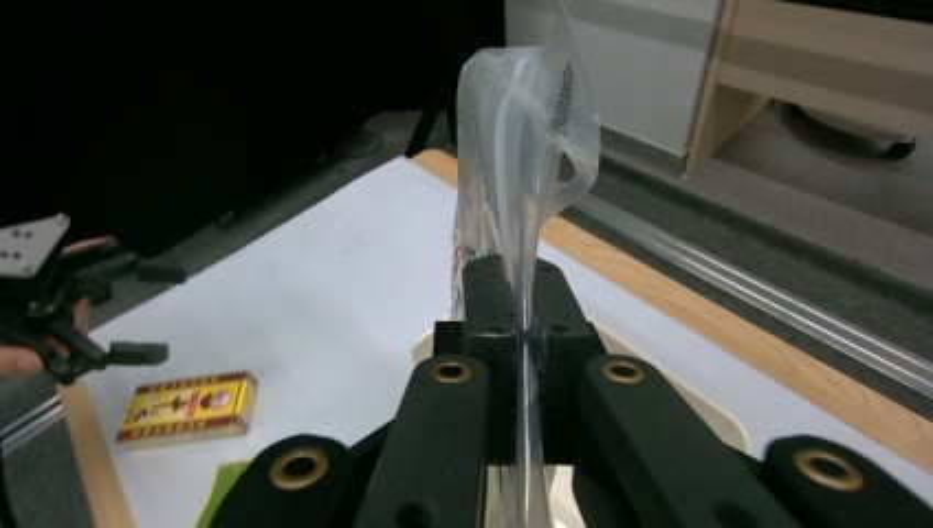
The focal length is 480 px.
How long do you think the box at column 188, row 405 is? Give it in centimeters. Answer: ~12.6 cm
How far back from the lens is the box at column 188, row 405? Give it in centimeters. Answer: ~46.8 cm
